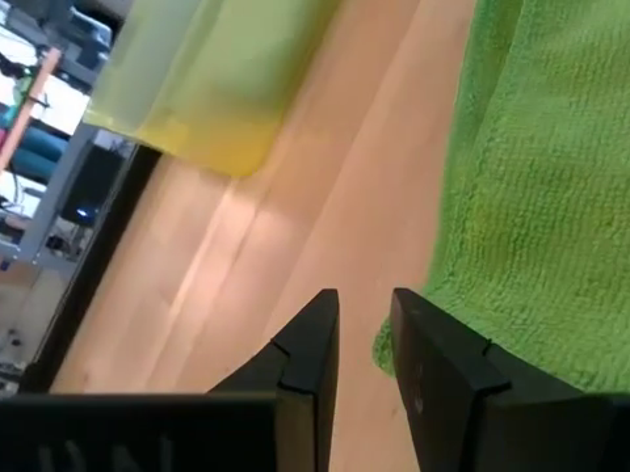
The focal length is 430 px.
From this vantage point, how far off is point [41, 205]? Reply in plain English.
From the viewpoint of this photo, point [41, 205] is 254.2 cm away.
How far into the scene is point [42, 135], counting from the camera? Reply in plain English.
The estimated depth of point [42, 135] from the camera is 260.8 cm.
If you measured straight from point [302, 137] to point [263, 43] with a ruler, what would you get? Reply in plain English.
Going straight from point [302, 137] to point [263, 43] covers 6.4 cm.
What's the distance from my viewpoint to point [302, 137]? Reply in plain English.
The distance between the camera and point [302, 137] comes out to 20.7 cm.
Please report the distance between the lens and point [24, 51]. Reply in plain English.
Point [24, 51] lies at roughly 281.2 cm from the camera.
Please estimate how far point [41, 205] lies from point [267, 182]. Reply in plain English.
The direct distance between point [41, 205] and point [267, 182] works out to 283.2 cm.
What is the distance between the camera and point [553, 379]? Reply in plain English.
Point [553, 379] sits 6.1 cm from the camera.
